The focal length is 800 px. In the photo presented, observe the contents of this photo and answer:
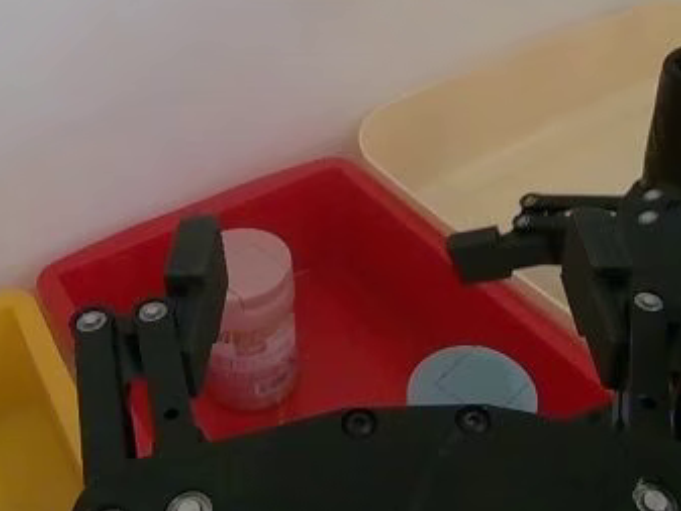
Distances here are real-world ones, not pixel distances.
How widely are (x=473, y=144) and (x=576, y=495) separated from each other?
1.563 ft

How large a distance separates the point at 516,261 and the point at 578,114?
455 mm

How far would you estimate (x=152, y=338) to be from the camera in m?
0.150

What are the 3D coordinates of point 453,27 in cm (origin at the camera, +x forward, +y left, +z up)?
(50.8, -7.4, 15.0)

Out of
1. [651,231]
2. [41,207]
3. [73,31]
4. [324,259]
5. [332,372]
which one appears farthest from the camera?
[324,259]

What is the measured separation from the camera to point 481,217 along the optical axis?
56.4cm

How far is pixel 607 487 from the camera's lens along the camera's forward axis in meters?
0.110

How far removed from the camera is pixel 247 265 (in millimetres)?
378

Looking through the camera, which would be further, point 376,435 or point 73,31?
point 73,31

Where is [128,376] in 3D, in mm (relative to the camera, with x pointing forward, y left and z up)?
(148, 38, -22)

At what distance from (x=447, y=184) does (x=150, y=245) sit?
236 millimetres

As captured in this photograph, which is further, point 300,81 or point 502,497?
point 300,81

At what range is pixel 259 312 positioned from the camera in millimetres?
370

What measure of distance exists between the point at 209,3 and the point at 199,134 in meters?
0.072

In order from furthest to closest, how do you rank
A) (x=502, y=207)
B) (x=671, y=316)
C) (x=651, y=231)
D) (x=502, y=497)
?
(x=502, y=207) > (x=651, y=231) > (x=671, y=316) > (x=502, y=497)

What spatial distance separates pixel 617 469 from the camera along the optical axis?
0.112 metres

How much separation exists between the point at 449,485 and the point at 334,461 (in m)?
0.016

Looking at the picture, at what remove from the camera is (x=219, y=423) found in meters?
0.414

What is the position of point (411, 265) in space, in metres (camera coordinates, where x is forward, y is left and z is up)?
(0.425, -0.038, -0.005)

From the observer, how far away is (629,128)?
63.8 cm

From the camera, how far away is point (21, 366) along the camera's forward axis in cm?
39.2

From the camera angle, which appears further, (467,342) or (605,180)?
(605,180)

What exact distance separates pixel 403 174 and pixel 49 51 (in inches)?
9.91
